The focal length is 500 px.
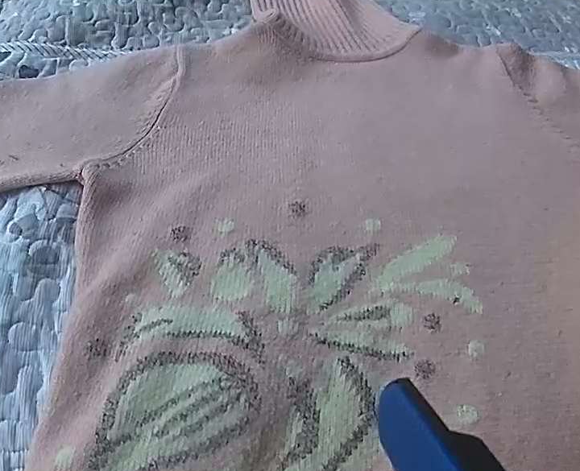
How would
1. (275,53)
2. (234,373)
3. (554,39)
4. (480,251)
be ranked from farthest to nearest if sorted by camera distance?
(554,39) → (275,53) → (480,251) → (234,373)

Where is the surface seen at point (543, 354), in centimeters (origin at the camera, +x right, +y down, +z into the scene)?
(17.3, 7.5, 29.4)

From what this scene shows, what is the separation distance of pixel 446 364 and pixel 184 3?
1.503 feet

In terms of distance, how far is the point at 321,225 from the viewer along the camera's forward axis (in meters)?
0.348

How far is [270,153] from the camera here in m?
0.391

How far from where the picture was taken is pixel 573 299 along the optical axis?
31.7cm

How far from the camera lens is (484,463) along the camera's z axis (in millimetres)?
84

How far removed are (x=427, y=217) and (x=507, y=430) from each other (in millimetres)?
161

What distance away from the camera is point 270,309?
0.296 m

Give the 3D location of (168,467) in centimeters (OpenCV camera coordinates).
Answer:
(-5.8, 12.0, 23.0)

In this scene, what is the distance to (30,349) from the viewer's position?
272mm

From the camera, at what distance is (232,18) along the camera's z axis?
0.522 metres

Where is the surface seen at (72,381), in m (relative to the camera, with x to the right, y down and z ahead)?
(-0.120, 0.083, 0.251)

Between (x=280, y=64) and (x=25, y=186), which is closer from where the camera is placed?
(x=25, y=186)

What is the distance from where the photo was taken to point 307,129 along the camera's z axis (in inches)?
16.20

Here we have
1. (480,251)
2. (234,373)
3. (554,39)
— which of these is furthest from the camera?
(554,39)

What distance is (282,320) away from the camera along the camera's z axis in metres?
0.293

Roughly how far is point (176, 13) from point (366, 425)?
0.459m

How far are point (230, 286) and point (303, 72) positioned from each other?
24.6cm

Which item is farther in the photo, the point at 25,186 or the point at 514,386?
the point at 25,186

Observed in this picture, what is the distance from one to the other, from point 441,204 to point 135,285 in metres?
0.229

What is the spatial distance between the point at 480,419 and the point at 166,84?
1.222 ft
